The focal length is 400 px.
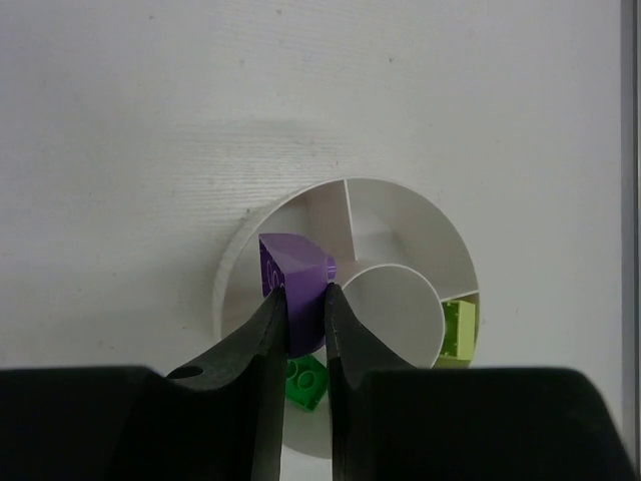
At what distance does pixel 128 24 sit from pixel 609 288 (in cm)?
48.0

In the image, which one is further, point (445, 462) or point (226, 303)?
point (226, 303)

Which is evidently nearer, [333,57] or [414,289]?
[414,289]

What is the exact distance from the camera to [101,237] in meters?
0.25

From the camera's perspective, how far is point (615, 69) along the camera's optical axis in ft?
1.30

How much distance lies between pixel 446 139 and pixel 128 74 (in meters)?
0.24

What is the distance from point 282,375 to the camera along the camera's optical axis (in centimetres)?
10.8

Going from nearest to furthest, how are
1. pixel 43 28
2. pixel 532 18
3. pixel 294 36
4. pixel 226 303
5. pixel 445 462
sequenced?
pixel 445 462, pixel 226 303, pixel 43 28, pixel 294 36, pixel 532 18

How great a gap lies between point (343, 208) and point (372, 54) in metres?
0.17

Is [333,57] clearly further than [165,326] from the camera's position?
Yes

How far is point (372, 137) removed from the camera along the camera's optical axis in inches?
12.12

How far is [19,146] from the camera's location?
0.766ft

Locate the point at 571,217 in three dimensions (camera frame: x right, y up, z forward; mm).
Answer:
(241, 25, 379)

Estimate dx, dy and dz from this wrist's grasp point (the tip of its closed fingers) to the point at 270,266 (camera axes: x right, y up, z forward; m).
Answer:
(-0.016, 0.010, 0.013)

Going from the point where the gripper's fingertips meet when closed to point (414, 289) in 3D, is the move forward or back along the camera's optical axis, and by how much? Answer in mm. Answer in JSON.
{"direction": "forward", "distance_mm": 47}

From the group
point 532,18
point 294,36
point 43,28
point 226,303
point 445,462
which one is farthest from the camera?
point 532,18

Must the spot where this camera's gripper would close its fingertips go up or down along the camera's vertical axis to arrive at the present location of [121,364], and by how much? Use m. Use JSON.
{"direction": "down", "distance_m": 0.059}

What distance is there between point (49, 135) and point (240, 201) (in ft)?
0.40

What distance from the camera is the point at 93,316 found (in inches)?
9.77

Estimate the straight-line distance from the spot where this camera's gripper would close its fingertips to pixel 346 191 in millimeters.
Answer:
70

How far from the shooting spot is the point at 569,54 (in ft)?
1.23

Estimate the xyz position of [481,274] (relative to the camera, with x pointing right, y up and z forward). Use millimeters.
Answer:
(139, -27, 345)

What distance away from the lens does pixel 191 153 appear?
0.27m

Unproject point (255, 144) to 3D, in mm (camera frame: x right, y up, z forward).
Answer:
(-47, 69, 279)

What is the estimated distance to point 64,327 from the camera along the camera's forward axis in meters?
0.24

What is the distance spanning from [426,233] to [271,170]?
0.386 feet

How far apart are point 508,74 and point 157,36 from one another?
0.29 meters
